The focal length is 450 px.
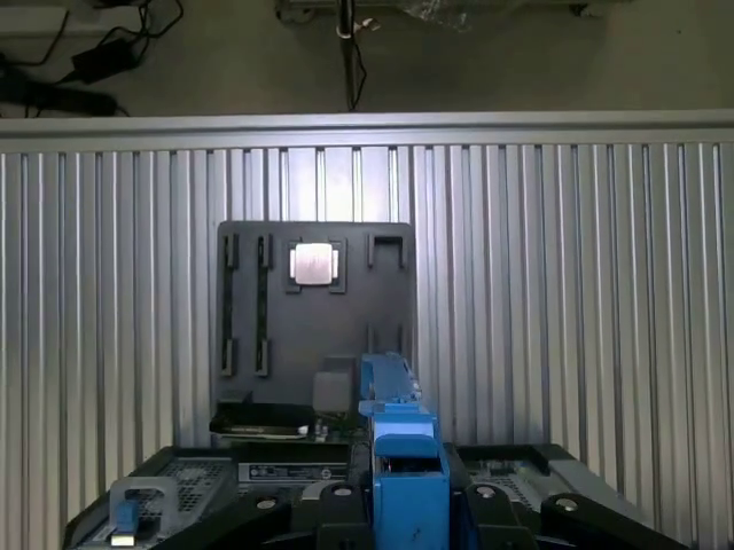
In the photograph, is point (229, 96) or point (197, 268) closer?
point (197, 268)

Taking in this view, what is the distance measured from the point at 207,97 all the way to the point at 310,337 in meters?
1.131

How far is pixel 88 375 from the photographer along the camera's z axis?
0.475 metres

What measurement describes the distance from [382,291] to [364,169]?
0.441 feet

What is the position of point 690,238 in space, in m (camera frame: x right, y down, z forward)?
(0.359, -0.046, 0.493)

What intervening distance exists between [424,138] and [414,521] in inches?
17.38

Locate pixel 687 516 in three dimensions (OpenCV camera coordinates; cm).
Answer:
(34.3, 25.2, 47.6)

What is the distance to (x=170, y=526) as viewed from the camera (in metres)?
0.332

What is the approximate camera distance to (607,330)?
486 millimetres

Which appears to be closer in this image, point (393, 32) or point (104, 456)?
point (104, 456)

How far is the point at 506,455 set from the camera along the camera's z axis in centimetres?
46.1

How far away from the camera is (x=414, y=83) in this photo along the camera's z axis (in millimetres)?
1337

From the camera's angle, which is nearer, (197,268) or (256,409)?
(256,409)

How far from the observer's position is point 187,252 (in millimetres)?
481

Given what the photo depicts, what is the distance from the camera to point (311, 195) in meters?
0.486

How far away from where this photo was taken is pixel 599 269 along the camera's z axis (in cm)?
48.9

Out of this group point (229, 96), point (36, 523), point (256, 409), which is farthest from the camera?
point (229, 96)

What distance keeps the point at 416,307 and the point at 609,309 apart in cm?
21.0

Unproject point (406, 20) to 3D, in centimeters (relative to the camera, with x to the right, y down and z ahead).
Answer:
(12.2, -78.5, 134.8)

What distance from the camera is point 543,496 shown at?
38.2 centimetres

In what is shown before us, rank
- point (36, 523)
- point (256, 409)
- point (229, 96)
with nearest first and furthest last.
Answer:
point (256, 409)
point (36, 523)
point (229, 96)

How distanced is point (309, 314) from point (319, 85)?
106.5 centimetres

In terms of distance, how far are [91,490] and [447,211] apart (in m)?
0.481
